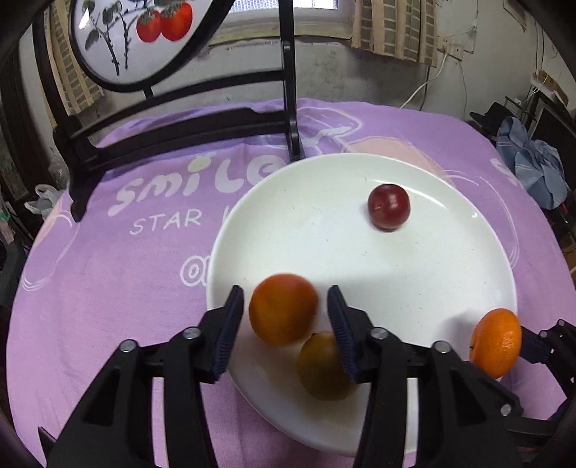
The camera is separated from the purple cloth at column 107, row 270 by 6.8 in.
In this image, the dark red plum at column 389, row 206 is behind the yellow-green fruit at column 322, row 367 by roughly 2.8 in.
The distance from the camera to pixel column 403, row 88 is 27.3 in.
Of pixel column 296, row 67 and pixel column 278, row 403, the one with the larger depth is pixel column 296, row 67.
